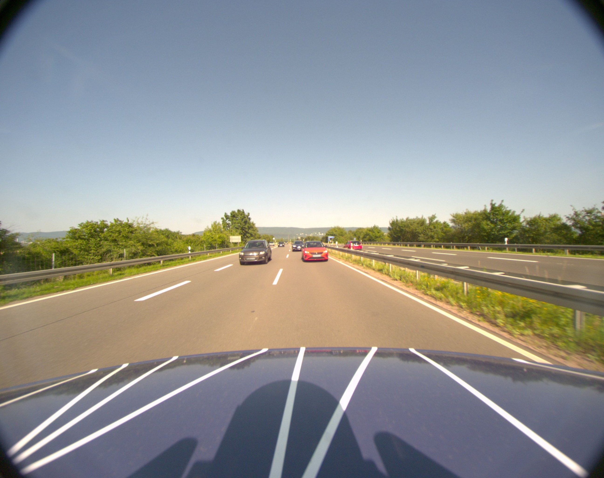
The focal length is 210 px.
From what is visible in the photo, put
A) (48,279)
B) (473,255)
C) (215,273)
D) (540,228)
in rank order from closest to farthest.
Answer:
1. (48,279)
2. (215,273)
3. (473,255)
4. (540,228)

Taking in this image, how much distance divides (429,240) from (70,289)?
40.4m

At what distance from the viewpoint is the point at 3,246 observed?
925 cm

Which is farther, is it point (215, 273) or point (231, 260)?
point (231, 260)

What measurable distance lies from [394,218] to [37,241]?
52.1 metres

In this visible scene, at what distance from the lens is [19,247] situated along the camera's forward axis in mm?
10046

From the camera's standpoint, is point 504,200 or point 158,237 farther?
point 504,200

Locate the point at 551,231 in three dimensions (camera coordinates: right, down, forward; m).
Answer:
(21.83, -0.85, 18.64)

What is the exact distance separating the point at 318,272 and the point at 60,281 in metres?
11.9

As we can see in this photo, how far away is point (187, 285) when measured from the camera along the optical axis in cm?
854

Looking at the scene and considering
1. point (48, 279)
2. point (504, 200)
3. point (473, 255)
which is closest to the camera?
point (48, 279)

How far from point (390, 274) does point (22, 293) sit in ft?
46.9

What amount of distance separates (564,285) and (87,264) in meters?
23.5

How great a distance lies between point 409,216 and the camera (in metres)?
40.1

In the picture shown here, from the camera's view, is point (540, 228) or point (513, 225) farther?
point (513, 225)

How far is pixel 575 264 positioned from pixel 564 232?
987cm

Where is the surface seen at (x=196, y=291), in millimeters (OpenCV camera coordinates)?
(-3722, 1755, 7412)

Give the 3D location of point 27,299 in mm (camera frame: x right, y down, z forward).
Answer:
(-9074, 1905, 6974)

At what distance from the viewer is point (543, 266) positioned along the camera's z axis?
11.5 m

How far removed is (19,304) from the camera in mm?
6648

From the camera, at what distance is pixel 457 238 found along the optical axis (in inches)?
1149

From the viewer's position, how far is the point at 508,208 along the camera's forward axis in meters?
23.3

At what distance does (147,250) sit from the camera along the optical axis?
615 inches
